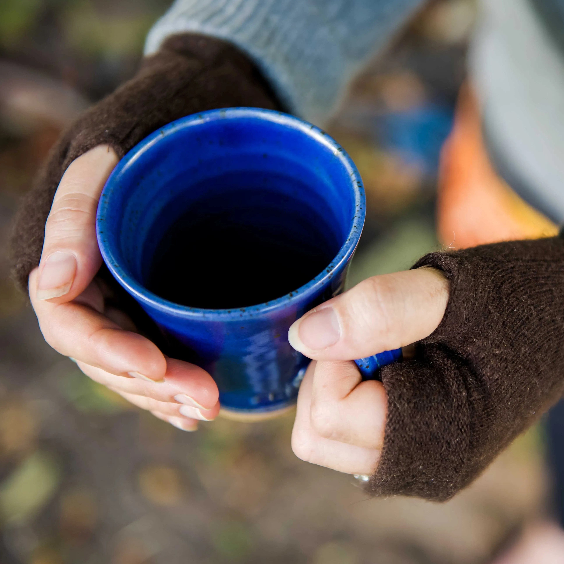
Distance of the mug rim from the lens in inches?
8.5 inches.
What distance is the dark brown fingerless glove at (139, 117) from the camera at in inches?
10.8 inches.
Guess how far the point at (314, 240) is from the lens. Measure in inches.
10.6 inches.
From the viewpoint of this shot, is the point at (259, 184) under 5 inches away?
No.
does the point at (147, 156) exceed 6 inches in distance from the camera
Yes.
